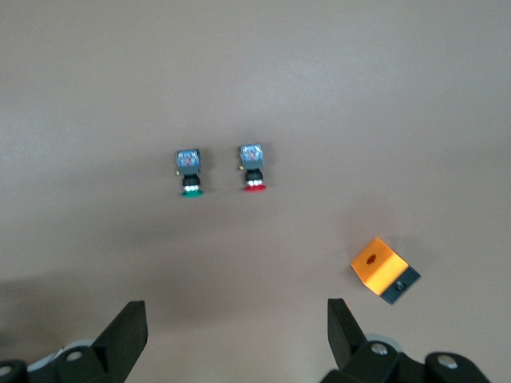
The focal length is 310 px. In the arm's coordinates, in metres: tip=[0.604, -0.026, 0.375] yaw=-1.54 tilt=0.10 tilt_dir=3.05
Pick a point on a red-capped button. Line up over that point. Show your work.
Red-capped button: pixel (253, 165)
Spot straight below the gripper: (251, 182)
Offset right in the picture ≈ 0.004 m
Offset up in the picture ≈ 0.028 m
Picture right, in the arm's axes = (cos(yaw), sin(yaw)) = (cos(-1.54), sin(-1.54)) = (0.031, -1.000)
Picture up, in the arm's axes = (-sin(yaw), cos(yaw)) = (1.000, 0.031)
Move = offset right × picture right + offset up × picture up = 0.004 × (0.031, -1.000) + 0.028 × (1.000, 0.031) = (0.028, -0.003) m
New position = tip + move = (0.604, -0.026) + (0.028, -0.003) = (0.632, -0.029) m
Distance to move = √(0.028² + (-0.003)²) = 0.028 m
Lined up before moving (within 0.02 m)? 0.028 ≥ 0.02, so no
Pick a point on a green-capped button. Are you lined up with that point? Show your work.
Green-capped button: pixel (189, 170)
Spot straight below the gripper: (251, 182)
Offset right in the picture ≈ -0.099 m
Offset up in the picture ≈ 0.022 m
Picture right, in the arm's axes = (cos(yaw), sin(yaw)) = (cos(-1.54), sin(-1.54)) = (0.031, -1.000)
Picture up, in the arm's axes = (-sin(yaw), cos(yaw)) = (1.000, 0.031)
Move = offset right × picture right + offset up × picture up = -0.099 × (0.031, -1.000) + 0.022 × (1.000, 0.031) = (0.019, 0.100) m
New position = tip + move = (0.604, -0.026) + (0.019, 0.100) = (0.623, 0.074) m
Distance to move = √(0.019² + 0.100²) = 0.102 m
Lined up (within 0.02 m)? 0.102 ≥ 0.02, so no
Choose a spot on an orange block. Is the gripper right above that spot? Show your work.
Orange block: pixel (383, 270)
Spot straight below the gripper: (251, 182)
Offset right in the picture ≈ 0.211 m
Offset up in the picture ≈ -0.139 m
Picture right, in the arm's axes = (cos(yaw), sin(yaw)) = (cos(-1.54), sin(-1.54)) = (0.031, -1.000)
Picture up, in the arm's axes = (-sin(yaw), cos(yaw)) = (1.000, 0.031)
Move = offset right × picture right + offset up × picture up = 0.211 × (0.031, -1.000) + (-0.139) × (1.000, 0.031) = (-0.132, -0.215) m
New position = tip + move = (0.604, -0.026) + (-0.132, -0.215) = (0.472, -0.241) m
Distance to move = √((-0.132)² + (-0.215)²) = 0.252 m
Lined up (within 0.02 m)? 0.252 ≥ 0.02, so no
